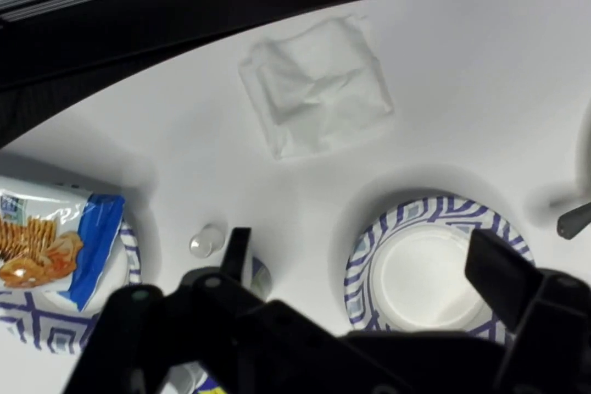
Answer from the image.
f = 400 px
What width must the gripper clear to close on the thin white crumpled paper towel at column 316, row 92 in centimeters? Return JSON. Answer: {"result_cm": 11.6}
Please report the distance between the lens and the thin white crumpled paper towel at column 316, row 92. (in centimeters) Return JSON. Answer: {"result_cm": 35.5}
